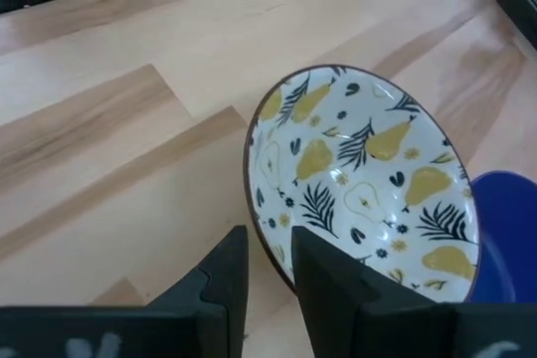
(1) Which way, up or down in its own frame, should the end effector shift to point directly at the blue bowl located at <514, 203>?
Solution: Down
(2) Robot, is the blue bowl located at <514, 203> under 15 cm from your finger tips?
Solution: No
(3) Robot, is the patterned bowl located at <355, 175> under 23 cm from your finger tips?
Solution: Yes
